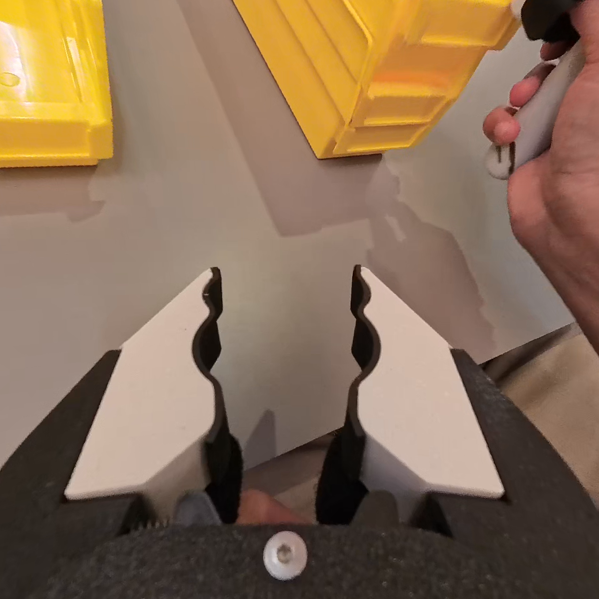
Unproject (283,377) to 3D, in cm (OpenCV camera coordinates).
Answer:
(-1.0, 4.9, 21.9)

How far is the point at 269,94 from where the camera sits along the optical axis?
12.81 inches

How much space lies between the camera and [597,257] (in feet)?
0.678

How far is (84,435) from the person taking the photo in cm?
6.9

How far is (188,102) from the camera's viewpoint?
0.286 metres

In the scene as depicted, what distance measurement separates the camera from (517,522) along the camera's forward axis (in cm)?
5.7

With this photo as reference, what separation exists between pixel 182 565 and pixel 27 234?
21.8 cm

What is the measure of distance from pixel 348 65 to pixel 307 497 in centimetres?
27.6

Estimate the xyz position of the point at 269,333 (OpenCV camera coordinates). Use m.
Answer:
(-0.019, 0.023, 0.228)

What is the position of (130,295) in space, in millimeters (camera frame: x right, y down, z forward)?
(-99, -2, 206)

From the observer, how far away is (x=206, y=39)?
0.325 meters

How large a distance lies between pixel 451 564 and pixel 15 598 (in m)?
0.060

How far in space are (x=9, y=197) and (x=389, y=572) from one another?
25.8 centimetres

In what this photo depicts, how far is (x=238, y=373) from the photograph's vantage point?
210 mm

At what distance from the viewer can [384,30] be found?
0.214m

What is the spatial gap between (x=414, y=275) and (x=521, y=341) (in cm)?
11.2

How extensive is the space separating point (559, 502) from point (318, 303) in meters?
0.196

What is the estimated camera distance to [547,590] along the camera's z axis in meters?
0.049
